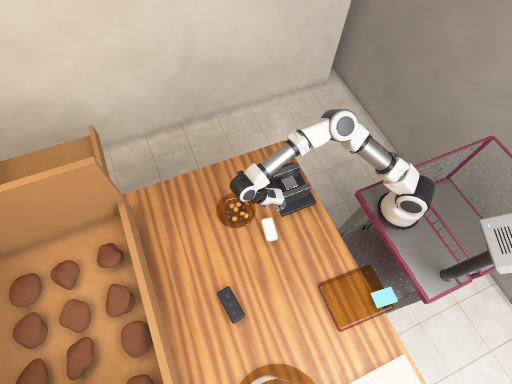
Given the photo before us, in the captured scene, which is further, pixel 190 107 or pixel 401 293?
pixel 190 107

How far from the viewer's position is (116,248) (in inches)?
52.94

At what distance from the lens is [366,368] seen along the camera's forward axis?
3.950ft

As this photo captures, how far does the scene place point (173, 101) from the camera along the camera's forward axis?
2393 millimetres

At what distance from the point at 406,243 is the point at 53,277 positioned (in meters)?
1.439

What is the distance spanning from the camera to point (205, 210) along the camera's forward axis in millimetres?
1487

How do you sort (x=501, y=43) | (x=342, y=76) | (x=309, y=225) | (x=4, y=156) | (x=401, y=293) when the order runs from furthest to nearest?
(x=342, y=76) > (x=4, y=156) > (x=401, y=293) > (x=501, y=43) > (x=309, y=225)

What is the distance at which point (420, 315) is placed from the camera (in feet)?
6.517

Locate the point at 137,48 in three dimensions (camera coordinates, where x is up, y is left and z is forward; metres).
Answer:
(0.873, 0.721, 1.927)

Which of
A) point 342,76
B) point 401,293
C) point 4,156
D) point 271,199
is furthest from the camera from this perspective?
point 342,76

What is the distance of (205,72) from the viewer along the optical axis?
228.7 centimetres

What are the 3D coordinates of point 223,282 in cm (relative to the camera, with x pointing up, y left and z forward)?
(-38.1, 13.7, 133.6)

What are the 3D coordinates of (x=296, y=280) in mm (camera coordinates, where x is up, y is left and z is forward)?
(-377, -172, 1350)

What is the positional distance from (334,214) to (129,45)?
172.8cm

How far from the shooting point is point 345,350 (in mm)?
1230

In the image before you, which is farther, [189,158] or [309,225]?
[189,158]

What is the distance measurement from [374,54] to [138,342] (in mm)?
2434

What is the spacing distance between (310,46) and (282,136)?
2.387 ft

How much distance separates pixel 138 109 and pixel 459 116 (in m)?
2.138

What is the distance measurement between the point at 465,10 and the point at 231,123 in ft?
5.513

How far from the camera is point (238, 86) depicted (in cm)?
253.6

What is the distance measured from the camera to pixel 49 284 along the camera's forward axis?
1.292m

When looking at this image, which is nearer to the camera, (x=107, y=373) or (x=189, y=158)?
(x=107, y=373)
